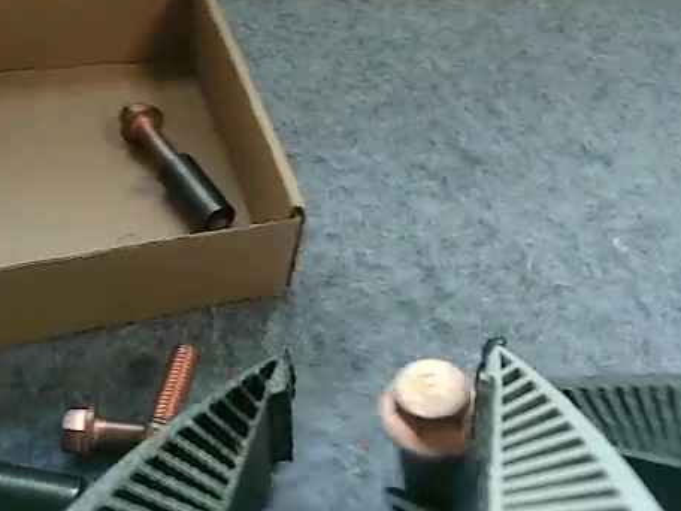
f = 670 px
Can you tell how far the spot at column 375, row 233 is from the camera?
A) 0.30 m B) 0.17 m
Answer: A) 0.30 m
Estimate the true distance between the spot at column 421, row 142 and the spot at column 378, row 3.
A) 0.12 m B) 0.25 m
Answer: A) 0.12 m
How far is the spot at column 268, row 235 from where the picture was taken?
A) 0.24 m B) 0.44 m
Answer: A) 0.24 m
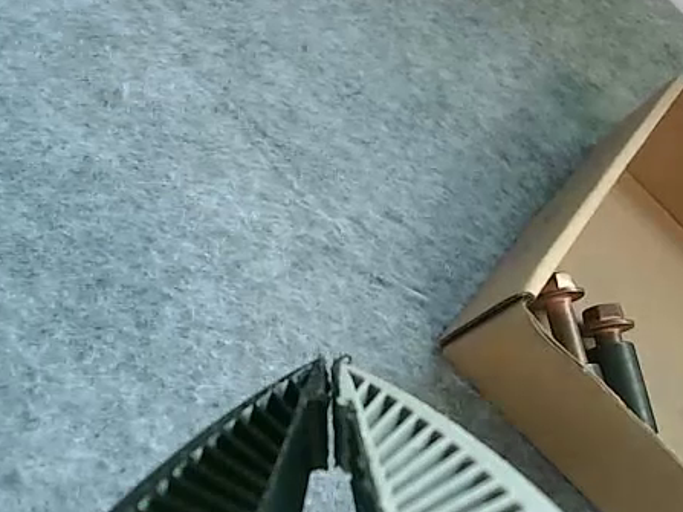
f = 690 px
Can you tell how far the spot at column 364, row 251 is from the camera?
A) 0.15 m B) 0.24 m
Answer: B) 0.24 m
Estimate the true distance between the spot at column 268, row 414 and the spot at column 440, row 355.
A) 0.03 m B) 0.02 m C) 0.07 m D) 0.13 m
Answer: D) 0.13 m
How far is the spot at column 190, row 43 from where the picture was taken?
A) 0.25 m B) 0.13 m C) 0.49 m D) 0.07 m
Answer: A) 0.25 m
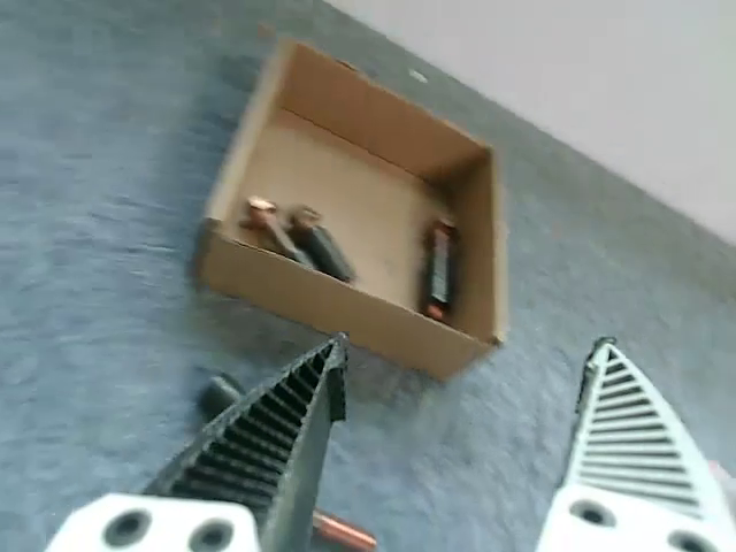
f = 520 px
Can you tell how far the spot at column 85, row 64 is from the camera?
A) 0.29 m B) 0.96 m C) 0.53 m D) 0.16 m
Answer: A) 0.29 m
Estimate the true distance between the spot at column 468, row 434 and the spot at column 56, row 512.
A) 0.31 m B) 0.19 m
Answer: B) 0.19 m
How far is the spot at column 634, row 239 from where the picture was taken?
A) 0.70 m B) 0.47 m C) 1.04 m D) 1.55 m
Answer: B) 0.47 m
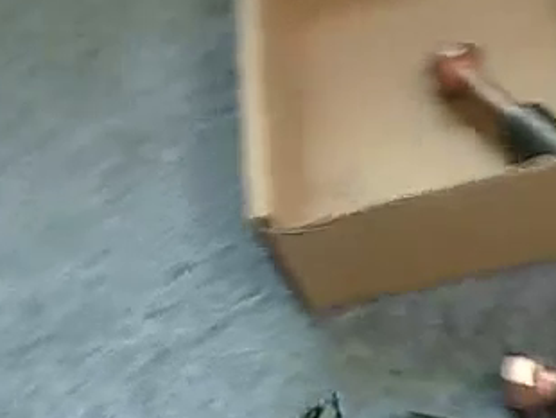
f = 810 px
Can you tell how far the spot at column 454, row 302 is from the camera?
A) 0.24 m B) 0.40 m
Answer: A) 0.24 m
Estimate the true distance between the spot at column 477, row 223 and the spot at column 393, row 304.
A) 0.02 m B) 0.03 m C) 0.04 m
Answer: C) 0.04 m
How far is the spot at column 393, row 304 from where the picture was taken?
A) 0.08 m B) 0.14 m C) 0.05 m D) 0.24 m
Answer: D) 0.24 m
